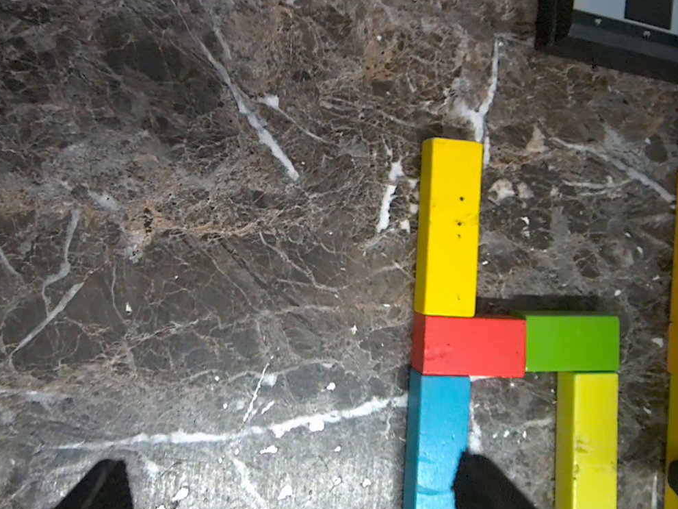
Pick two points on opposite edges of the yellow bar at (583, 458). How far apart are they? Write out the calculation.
Real span ≈ 3.3 cm
Endpoints: (555, 458), (616, 458)
Span in the image = 616 - 555 = 61 px
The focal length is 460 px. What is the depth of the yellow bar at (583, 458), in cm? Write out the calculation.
Distance from the camera = focal length × real span / span in the image = 460 × 3.3 / 61 = 24.9 cm
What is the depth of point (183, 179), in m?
0.241
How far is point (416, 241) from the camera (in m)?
0.261
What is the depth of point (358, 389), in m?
0.253
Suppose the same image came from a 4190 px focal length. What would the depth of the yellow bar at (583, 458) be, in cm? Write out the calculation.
Distance from the camera = focal length × real span / span in the image = 4190 × 3.3 / 61 = 226.7 cm
